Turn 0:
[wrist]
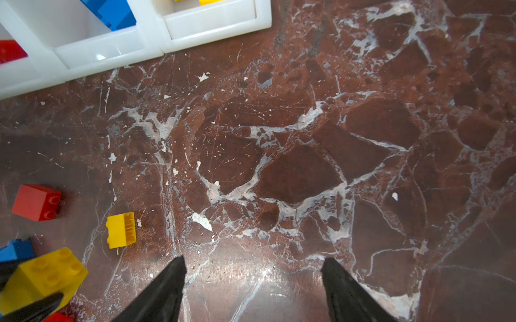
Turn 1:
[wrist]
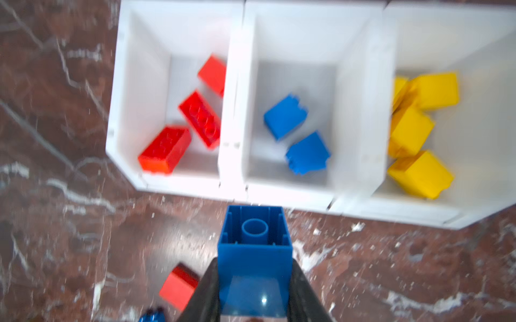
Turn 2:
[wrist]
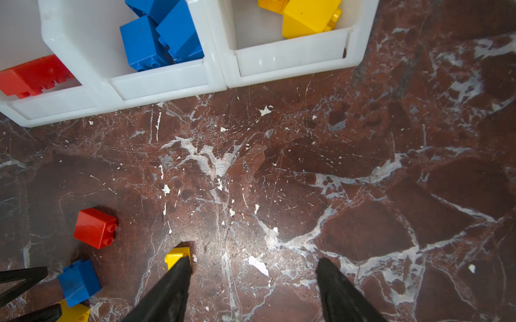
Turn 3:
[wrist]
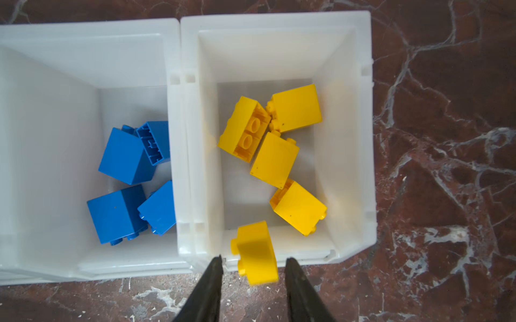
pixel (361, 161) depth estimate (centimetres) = 12
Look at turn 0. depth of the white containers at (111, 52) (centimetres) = 19
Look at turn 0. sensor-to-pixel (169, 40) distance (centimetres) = 19
